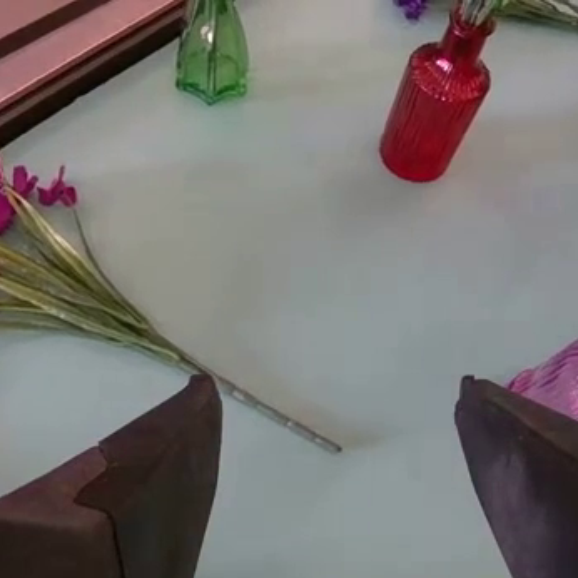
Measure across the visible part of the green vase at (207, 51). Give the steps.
Real size ~ 5.4 cm
Edges: (179, 50), (248, 54)
Size in pixels = sqrt((248 - 179)**2 + (54 - 50)**2) = 69 px
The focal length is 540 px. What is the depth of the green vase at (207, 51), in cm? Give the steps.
Depth = focal length * real size / size in pixels = 540 * 5.4 / 69 = 42.3 cm
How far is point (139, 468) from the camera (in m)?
0.07
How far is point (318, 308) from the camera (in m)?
0.38
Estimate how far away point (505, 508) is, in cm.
8.7
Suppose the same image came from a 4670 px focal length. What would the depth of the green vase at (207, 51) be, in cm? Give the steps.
Depth = focal length * real size / size in pixels = 4670 * 5.4 / 69 = 365.5 cm
